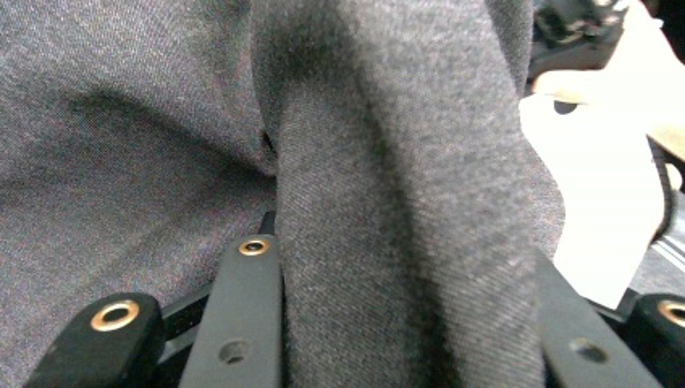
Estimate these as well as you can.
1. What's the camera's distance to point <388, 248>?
It's about 0.060 metres away.
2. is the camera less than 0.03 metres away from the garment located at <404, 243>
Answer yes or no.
No
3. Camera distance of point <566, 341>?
Around 0.057 metres.
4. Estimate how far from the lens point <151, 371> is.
Around 0.063 metres.
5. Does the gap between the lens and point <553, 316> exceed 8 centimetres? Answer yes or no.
No
